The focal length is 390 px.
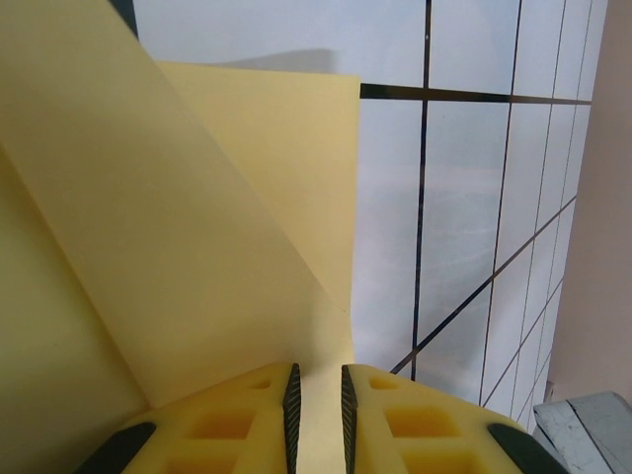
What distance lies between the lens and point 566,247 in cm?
45.0

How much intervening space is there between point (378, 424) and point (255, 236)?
0.134 ft

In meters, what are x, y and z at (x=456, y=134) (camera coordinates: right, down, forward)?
(0.057, -0.042, 0.156)

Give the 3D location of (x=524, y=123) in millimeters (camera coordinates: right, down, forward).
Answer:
(125, -68, 230)

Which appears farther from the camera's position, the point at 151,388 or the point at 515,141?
the point at 515,141

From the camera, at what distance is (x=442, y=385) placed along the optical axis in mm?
195

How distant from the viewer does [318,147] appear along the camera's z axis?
0.090 metres

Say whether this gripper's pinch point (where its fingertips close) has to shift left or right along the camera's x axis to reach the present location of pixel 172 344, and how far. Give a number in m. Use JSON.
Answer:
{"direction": "left", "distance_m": 0.026}

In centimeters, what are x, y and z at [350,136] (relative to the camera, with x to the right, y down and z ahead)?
(0.9, -2.6, 9.9)

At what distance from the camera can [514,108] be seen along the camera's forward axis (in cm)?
21.0

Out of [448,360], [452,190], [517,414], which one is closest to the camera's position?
[452,190]

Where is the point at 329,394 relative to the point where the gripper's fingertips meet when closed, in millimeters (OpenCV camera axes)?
(3, 9, 15)

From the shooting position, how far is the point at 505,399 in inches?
12.74

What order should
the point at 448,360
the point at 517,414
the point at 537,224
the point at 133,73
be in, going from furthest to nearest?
the point at 517,414 → the point at 537,224 → the point at 448,360 → the point at 133,73

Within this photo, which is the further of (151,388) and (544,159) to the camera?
(544,159)

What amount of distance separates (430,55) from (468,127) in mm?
47

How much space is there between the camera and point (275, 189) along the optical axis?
82 mm

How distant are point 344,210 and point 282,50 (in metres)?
0.041

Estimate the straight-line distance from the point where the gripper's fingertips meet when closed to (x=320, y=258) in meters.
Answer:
0.030

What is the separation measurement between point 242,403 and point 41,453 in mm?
30

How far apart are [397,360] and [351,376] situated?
0.074 meters

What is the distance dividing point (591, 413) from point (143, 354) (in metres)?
0.117

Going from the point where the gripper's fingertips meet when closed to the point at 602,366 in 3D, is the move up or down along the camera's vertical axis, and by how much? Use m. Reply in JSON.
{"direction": "down", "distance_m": 0.143}

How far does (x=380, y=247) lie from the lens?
0.125 metres

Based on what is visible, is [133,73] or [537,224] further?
[537,224]

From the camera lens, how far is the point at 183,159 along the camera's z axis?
6.5 centimetres

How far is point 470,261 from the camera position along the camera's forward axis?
19.5 cm
